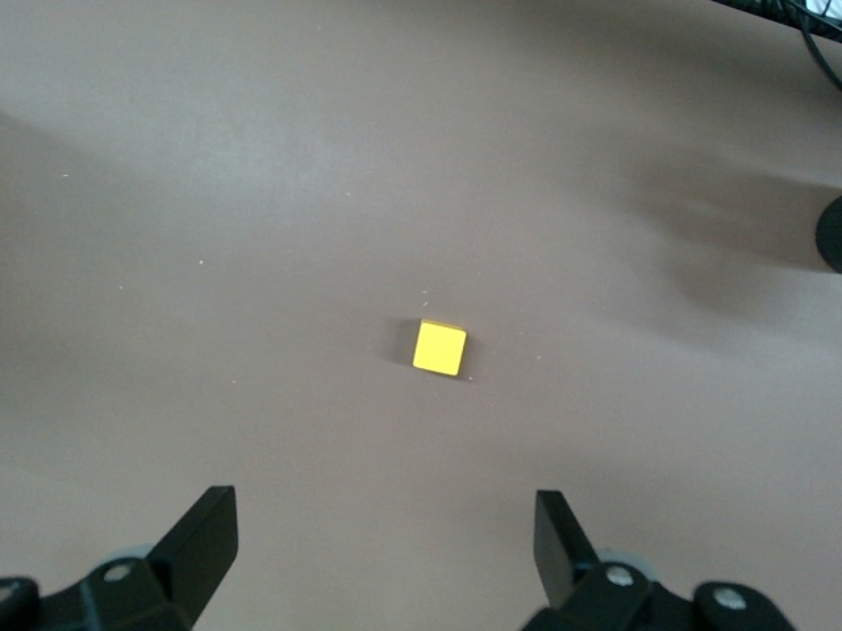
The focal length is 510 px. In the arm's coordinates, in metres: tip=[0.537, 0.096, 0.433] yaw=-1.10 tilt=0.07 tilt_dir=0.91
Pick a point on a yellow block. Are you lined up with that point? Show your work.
Yellow block: pixel (440, 347)
Going straight down, the gripper lands at: (423, 353)
Error right in the image ≈ 0.019 m
Error up in the image ≈ 0.006 m
Image right, in the arm's axes = (cos(yaw), sin(yaw)) = (cos(-1.10), sin(-1.10)) = (0.454, -0.891)
Image up, in the arm's axes = (-sin(yaw), cos(yaw)) = (0.891, 0.454)
Move = error right × image right + error up × image up = 0.019 × (0.454, -0.891) + 0.006 × (0.891, 0.454) = (0.014, -0.014) m
Target = tip + move = (0.537, 0.096) + (0.014, -0.014) = (0.551, 0.082) m
Distance to move = √(0.014² + (-0.014)²) = 0.01980 m
Lined up (within 0.02 m)? 0.01980 < 0.02, so yes
